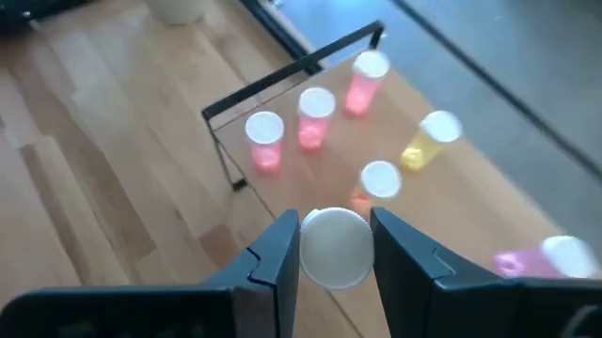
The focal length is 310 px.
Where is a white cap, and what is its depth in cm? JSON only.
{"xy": [264, 126], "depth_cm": 21.7}
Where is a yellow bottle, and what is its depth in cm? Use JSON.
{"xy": [439, 131], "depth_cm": 22.6}
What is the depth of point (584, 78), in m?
1.766
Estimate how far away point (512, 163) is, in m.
1.503
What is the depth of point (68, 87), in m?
0.460
